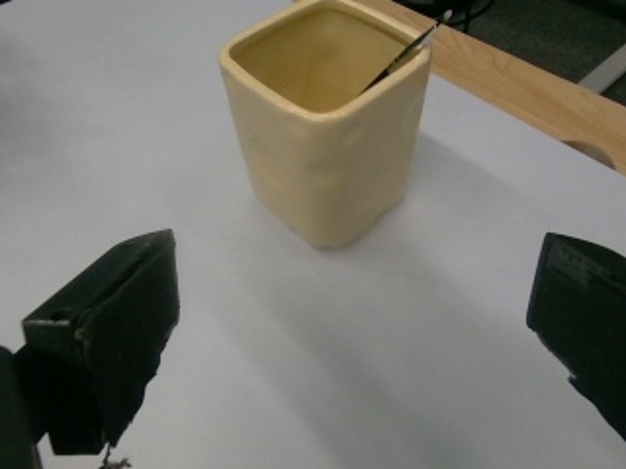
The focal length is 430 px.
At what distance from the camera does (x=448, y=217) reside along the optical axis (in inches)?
10.93

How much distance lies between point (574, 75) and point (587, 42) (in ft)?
0.640

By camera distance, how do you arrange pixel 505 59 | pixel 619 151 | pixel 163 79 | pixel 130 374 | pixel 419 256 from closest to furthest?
1. pixel 130 374
2. pixel 419 256
3. pixel 619 151
4. pixel 163 79
5. pixel 505 59

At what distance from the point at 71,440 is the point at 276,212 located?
20.6 cm

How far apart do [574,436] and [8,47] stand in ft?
1.818

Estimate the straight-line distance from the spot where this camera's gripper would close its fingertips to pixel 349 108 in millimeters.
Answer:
87

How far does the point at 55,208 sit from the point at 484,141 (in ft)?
1.027

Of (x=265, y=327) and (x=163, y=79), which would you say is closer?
(x=265, y=327)

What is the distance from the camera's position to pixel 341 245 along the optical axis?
0.259 m

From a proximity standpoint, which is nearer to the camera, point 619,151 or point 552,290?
point 552,290

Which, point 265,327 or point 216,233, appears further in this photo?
point 216,233

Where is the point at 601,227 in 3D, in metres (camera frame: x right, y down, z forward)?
(0.182, -0.004, 0.268)

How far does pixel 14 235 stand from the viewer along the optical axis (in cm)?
28.7

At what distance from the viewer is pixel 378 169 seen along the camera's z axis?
22.4cm

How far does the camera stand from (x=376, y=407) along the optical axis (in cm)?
21.6

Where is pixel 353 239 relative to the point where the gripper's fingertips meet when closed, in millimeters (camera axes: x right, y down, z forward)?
(16, -3, 148)

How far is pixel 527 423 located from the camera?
8.21 inches

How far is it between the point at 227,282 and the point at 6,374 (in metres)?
0.203

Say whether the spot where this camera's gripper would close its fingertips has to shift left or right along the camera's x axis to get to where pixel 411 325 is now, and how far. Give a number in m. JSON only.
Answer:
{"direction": "right", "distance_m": 0.047}

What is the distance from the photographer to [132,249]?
0.269 ft

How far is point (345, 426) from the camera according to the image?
0.695 ft

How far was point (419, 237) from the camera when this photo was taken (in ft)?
0.888

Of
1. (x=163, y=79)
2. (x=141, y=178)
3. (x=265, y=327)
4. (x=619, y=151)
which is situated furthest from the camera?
(x=163, y=79)

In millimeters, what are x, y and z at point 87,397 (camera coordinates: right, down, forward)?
(-34, 25, 64)

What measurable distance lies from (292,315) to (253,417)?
5.8 cm

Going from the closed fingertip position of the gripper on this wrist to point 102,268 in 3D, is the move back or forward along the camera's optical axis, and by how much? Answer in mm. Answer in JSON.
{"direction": "back", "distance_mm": 37}

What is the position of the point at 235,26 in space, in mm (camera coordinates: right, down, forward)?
(-76, -205, 415)
